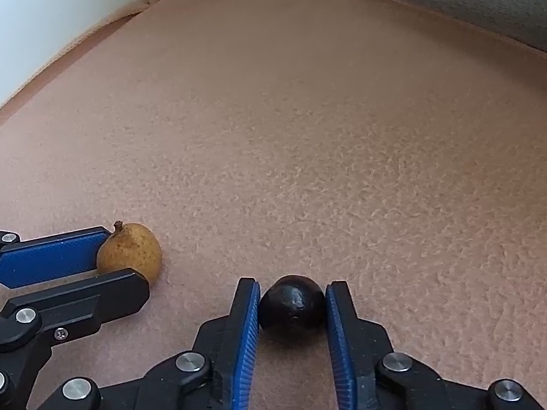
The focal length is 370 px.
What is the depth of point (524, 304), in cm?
10.9
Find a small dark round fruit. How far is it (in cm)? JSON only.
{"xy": [291, 310], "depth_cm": 11.1}
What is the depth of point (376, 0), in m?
0.220
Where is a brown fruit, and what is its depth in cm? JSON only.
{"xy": [131, 248], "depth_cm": 13.2}
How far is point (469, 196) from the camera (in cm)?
13.8
